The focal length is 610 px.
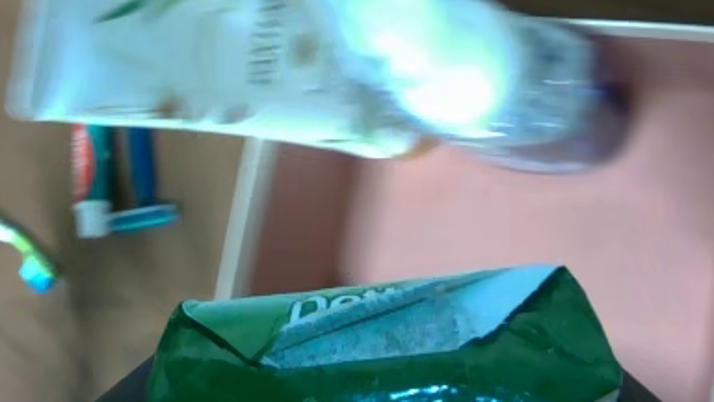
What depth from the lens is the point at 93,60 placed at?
0.512 feet

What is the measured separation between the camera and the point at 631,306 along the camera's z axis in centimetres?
26.5

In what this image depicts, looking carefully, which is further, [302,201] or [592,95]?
[302,201]

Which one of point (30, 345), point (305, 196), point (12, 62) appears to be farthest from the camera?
point (12, 62)

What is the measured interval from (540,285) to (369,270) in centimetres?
25.4

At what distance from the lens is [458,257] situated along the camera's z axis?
0.307 m

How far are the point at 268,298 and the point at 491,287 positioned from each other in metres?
0.030

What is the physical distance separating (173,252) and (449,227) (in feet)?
0.632

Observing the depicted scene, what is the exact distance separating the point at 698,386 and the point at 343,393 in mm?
239

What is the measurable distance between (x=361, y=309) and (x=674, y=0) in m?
0.258

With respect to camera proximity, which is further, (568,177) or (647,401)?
(568,177)

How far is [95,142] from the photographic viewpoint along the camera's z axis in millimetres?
426

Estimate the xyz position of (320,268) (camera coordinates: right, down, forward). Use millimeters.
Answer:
(-19, 36, 324)

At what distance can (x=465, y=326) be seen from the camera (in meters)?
0.074

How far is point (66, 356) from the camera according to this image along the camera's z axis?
17.69 inches

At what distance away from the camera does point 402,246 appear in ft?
1.057

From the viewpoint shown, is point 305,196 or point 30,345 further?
point 30,345

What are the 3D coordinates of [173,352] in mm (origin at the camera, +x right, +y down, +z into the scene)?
(-22, 18, 76)

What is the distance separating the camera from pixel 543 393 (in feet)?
0.219

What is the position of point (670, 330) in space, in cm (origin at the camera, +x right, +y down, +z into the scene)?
(13.6, 5.6, 25.6)

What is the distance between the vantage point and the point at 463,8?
0.516 feet

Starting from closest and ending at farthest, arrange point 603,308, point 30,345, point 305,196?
point 603,308
point 305,196
point 30,345

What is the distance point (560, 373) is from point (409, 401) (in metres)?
0.017
